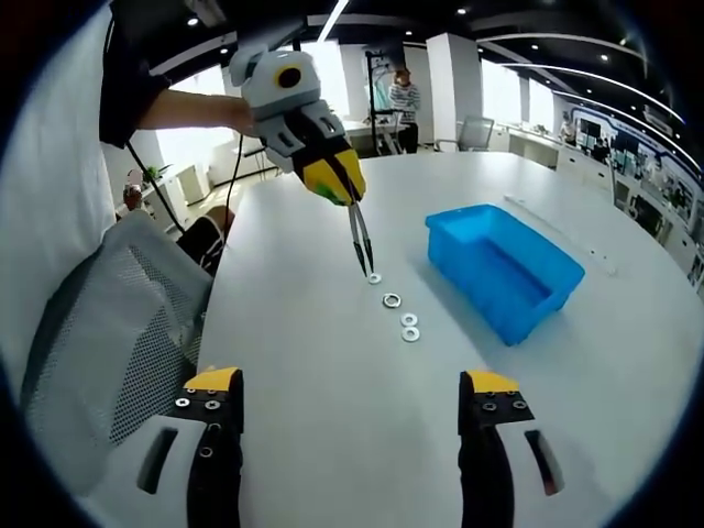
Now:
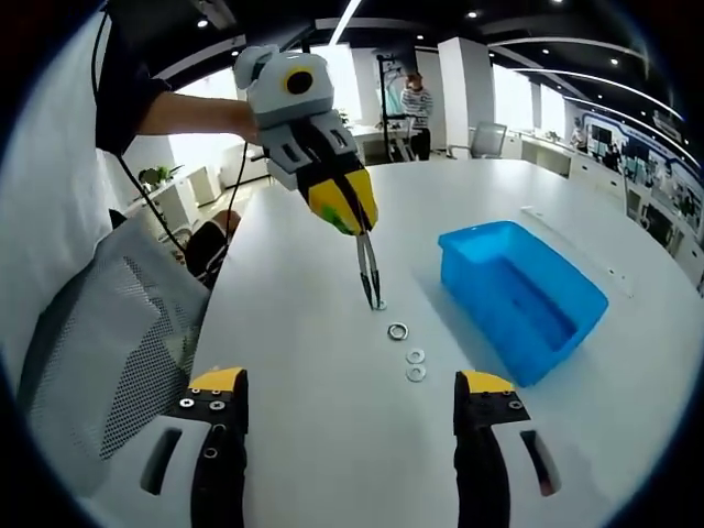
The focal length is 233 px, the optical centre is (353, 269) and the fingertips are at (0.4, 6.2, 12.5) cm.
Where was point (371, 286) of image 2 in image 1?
[364, 253]
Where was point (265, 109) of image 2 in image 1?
[260, 103]
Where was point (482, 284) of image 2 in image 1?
[467, 260]
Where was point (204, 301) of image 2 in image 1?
[207, 288]
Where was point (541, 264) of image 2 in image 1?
[521, 242]
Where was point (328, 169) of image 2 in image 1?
[319, 151]
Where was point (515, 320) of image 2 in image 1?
[497, 289]
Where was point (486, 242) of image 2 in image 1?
[470, 224]
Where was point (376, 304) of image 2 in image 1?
[370, 274]
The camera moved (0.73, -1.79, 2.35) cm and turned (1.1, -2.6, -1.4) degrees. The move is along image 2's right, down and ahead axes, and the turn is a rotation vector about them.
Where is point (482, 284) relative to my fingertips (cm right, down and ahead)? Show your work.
Same point in image 1: (467, 260)
Lens distortion: too large to triangulate
Estimated depth ≈ 17.4 cm
Right of the camera ≈ 10.8 cm
Down from the camera ≈ 1.3 cm
From the fingertips = (right, down, depth) - fingertips = (10.8, 1.3, 17.4) - (0.4, 6.2, 12.5) = (10.4, -4.9, 4.9) cm
Would closing now pinch that exact spot? no
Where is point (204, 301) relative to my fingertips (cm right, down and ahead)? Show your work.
Same point in image 1: (207, 288)
Lens distortion: too large to triangulate
Estimated depth ≈ 26.6 cm
Right of the camera ≈ -20.2 cm
Down from the camera ≈ 4.4 cm
From the fingertips = (right, down, depth) - fingertips = (-20.2, 4.4, 26.6) - (0.4, 6.2, 12.5) = (-20.6, -1.8, 14.1) cm
Would closing now pinch that exact spot? no
